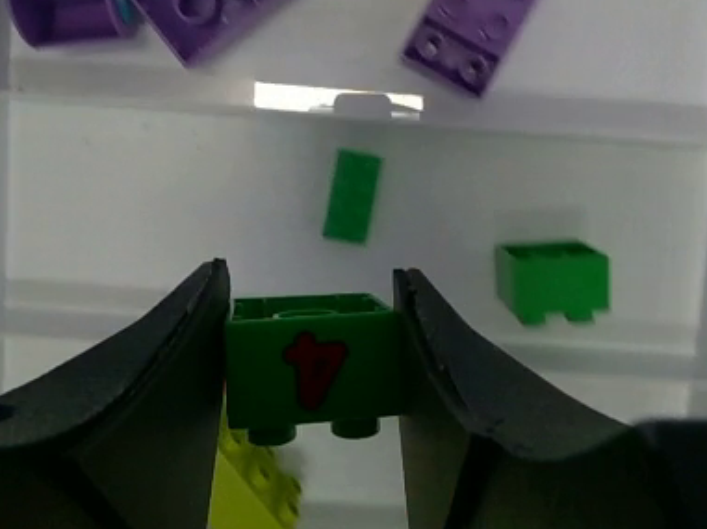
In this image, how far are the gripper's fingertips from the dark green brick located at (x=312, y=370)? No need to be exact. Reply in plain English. The Euclidean distance from the gripper fingertips to the dark green brick located at (x=312, y=370) is 3 cm.
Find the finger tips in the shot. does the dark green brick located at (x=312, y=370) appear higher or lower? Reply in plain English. In the shot, the dark green brick located at (x=312, y=370) appears lower than the finger tips.
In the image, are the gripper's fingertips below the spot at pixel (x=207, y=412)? No.
